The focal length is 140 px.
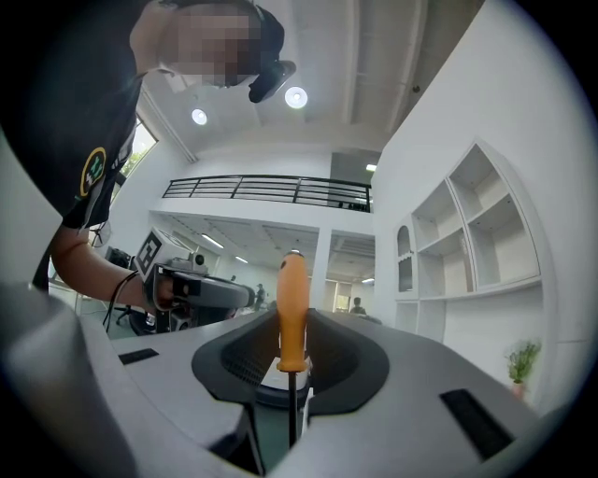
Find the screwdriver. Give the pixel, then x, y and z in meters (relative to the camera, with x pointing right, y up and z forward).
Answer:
(292, 308), at (-0.004, -0.054, 0.105)

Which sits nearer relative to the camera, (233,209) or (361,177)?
(233,209)

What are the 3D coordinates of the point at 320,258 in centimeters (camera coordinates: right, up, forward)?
(35.4, -28.1, 220.8)

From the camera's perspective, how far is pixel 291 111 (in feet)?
10.96

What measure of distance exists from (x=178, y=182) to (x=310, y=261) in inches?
197.92

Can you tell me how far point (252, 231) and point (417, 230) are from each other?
3423mm

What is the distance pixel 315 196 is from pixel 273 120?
3.19m

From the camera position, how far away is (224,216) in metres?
2.61

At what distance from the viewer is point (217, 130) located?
3690mm

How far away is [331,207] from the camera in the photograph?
2463 mm

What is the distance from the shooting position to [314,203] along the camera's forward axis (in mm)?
2798

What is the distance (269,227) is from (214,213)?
4.056 ft

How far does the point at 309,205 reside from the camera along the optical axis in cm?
250.4

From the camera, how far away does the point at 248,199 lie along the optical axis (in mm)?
2723

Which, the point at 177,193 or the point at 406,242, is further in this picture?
the point at 177,193

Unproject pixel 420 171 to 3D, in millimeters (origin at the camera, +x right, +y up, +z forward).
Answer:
(1216, 689, 1060)

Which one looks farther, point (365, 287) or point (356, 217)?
point (365, 287)

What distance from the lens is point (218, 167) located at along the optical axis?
3.59 meters
